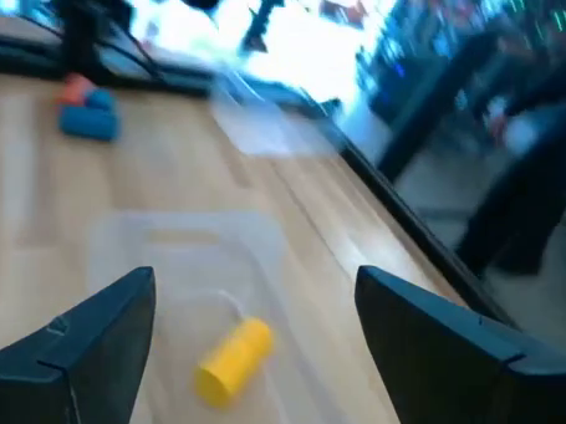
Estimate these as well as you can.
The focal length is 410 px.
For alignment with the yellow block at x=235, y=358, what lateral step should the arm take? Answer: left by 0.2 in
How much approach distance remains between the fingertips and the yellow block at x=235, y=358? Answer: 4.9 in
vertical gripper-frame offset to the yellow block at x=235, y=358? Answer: down by 5.0 in
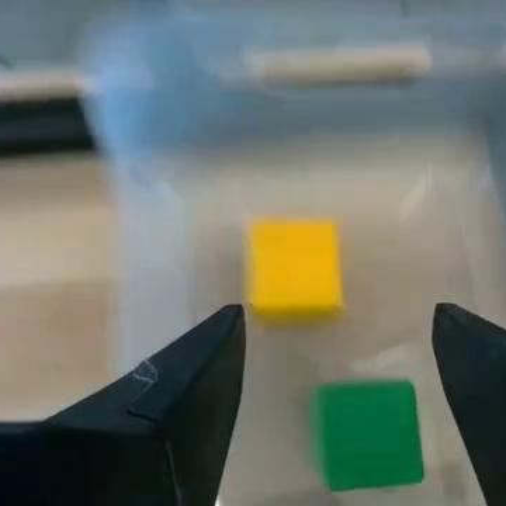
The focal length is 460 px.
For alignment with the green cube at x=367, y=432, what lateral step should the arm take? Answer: right by 0.3 in
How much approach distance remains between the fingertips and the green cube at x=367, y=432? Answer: 0.9 in
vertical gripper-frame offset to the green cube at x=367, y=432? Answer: down by 2.1 in
